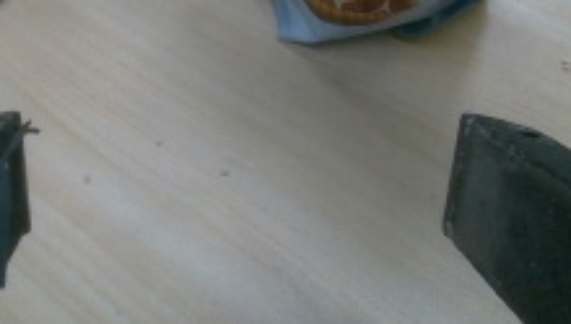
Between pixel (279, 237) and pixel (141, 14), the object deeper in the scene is pixel (141, 14).
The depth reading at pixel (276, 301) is 13.9 cm.
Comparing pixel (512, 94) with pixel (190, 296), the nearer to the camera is pixel (190, 296).
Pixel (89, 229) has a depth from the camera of 14.3 cm.
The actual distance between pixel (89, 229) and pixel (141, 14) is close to 7.8 cm.
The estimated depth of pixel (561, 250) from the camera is 7.7 cm.
